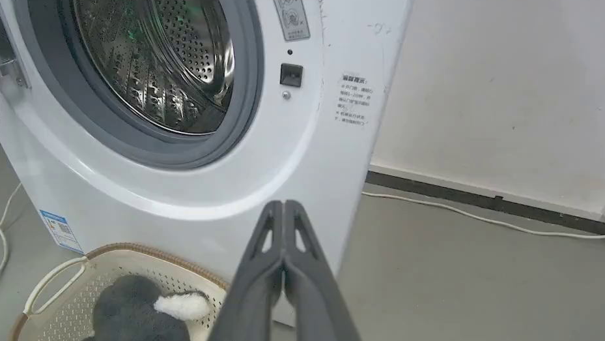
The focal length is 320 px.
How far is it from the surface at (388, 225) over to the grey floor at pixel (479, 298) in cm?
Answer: around 27.8 centimetres
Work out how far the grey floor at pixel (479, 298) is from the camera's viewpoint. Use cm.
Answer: around 70.5 centimetres
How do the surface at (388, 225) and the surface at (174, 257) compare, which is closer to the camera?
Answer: the surface at (174, 257)
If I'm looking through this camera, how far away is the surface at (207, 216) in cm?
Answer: around 47.5 centimetres
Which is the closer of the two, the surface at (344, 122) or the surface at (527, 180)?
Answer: the surface at (344, 122)
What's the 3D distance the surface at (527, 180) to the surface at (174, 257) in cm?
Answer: around 92.2 centimetres
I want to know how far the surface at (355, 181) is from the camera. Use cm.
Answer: around 38.0 centimetres
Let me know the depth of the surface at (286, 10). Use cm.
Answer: around 33.3 centimetres
